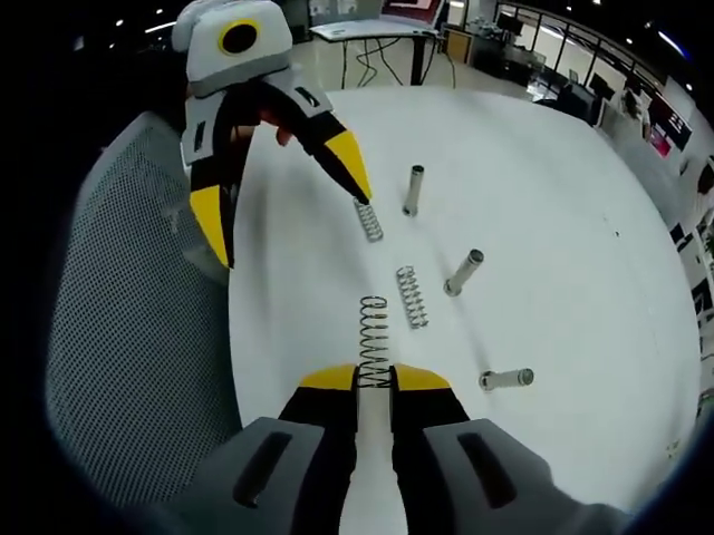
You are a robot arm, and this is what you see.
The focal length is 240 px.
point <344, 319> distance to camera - 190 mm
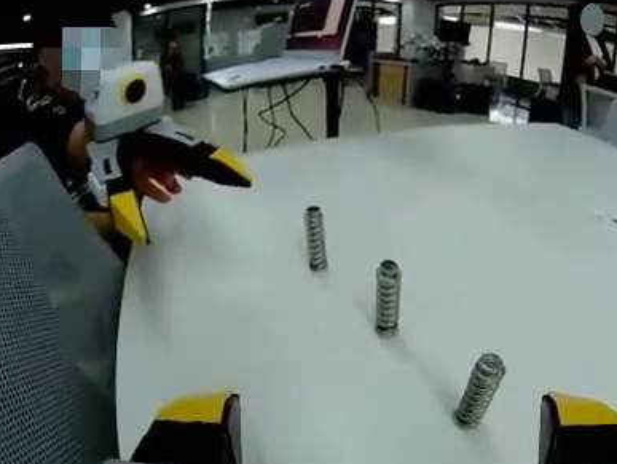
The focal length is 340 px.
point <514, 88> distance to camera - 4126 mm
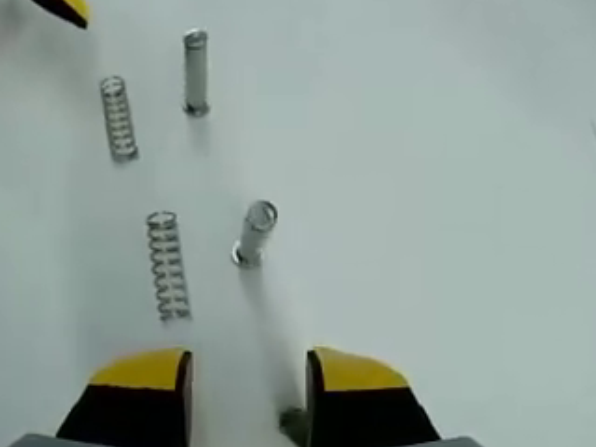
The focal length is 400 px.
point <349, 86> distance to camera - 253 mm
